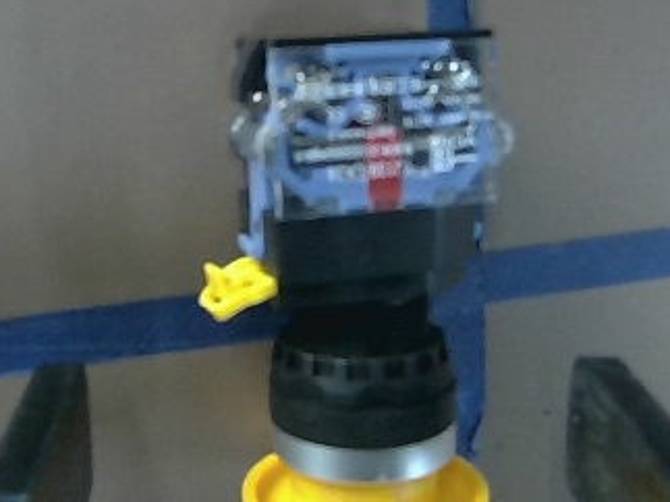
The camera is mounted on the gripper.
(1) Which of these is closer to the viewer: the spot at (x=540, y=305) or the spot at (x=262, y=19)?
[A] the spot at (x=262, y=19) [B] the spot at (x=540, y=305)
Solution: A
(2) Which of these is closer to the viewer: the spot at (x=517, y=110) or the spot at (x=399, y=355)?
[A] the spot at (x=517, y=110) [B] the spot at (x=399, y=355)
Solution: B
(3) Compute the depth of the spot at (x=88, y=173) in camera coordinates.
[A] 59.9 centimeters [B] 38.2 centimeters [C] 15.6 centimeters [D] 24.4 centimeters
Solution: C
